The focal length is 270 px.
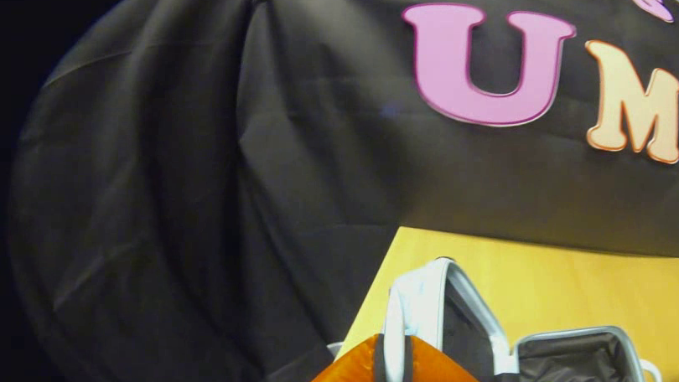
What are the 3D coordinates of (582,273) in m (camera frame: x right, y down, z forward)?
(0.593, 0.217, 0.430)

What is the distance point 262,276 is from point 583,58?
3.323 feet

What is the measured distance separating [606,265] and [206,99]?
113.1cm

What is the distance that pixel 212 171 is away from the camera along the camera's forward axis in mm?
597

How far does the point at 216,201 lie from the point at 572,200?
860 mm

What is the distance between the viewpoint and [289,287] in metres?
0.787

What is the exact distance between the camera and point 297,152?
69.9 cm

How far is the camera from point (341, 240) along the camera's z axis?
0.787 meters

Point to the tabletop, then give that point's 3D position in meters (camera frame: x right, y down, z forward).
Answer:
[601,289], at (0.612, 0.249, 0.364)

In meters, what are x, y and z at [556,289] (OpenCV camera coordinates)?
(0.479, 0.242, 0.416)

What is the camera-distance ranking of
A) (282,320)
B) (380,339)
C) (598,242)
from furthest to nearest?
1. (282,320)
2. (598,242)
3. (380,339)

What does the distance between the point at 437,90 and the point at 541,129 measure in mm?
238

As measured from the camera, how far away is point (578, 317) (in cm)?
32.5

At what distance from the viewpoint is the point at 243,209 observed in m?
0.692

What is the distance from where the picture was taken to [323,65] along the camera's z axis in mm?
575

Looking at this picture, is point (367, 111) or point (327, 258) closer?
point (367, 111)

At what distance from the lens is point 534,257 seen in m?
0.531

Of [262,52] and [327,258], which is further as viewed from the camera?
[327,258]
